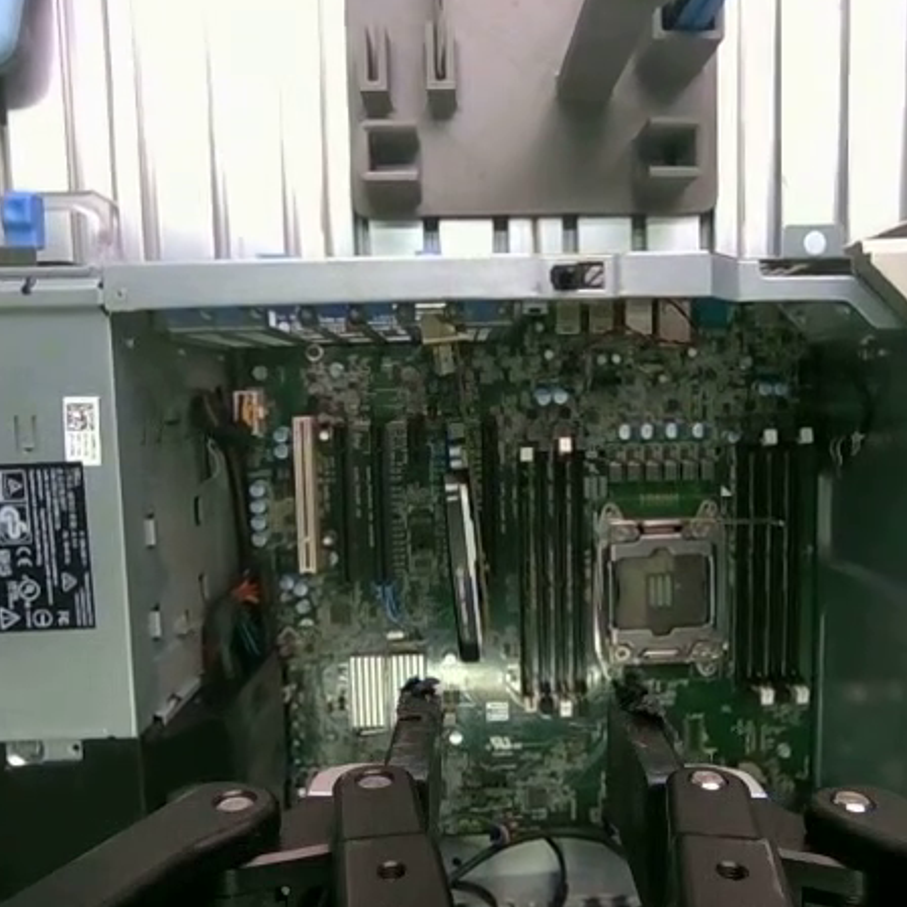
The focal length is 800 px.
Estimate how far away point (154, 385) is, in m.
0.337
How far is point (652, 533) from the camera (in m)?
0.452
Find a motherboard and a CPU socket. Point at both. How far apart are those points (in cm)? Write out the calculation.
Motherboard: pixel (519, 505), depth ≈ 44.9 cm
CPU socket: pixel (658, 600), depth ≈ 45.7 cm
Difference across the image ≈ 9.7 cm
Depth difference = 45.7 - 44.9 = 0.8 cm
Distance = sqrt(difference across the image^2 + depth difference^2) = sqrt(9.7^2 + 0.8^2) = 9.7 cm
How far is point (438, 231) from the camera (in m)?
0.456
